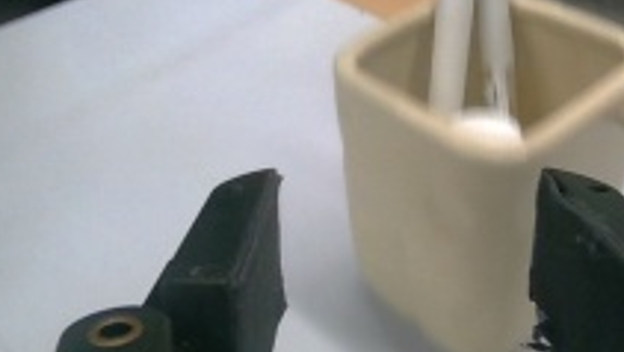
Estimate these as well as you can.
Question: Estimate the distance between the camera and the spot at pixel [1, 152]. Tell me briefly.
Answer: Maybe 38.0 centimeters.

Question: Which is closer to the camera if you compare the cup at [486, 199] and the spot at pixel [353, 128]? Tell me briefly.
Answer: The cup at [486, 199].

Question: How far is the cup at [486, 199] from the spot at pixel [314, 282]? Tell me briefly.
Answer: Approximately 12.1 centimeters.

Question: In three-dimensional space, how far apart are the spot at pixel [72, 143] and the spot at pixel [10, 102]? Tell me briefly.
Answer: I get 7.4 centimeters.

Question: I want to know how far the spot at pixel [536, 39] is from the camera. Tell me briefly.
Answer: The depth is 22.4 centimeters.

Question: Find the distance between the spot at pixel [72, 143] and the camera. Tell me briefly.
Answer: Estimated at 37.9 centimeters.

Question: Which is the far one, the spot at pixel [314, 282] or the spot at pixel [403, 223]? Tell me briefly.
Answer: Looks like the spot at pixel [314, 282].

